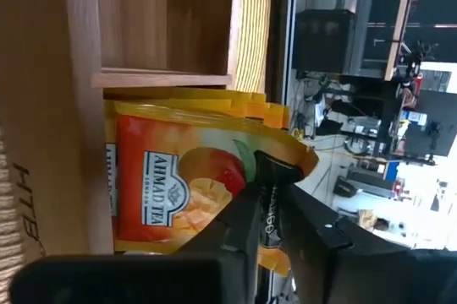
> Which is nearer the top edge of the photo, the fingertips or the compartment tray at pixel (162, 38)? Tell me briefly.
The compartment tray at pixel (162, 38) is closer to the top edge than the fingertips.
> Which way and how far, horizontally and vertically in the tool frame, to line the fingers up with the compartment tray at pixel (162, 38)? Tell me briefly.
Shift 0.054m to the left and 0.060m up.
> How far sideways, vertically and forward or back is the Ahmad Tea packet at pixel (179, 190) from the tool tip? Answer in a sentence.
Your fingertips get to the Ahmad Tea packet at pixel (179, 190) if you move the hand 0.036m to the left, 0.007m up and 0.007m back.
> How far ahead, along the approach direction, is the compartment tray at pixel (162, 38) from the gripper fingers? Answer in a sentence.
Along the tool axis, the compartment tray at pixel (162, 38) sits beyond the tool tip by 0.054m.
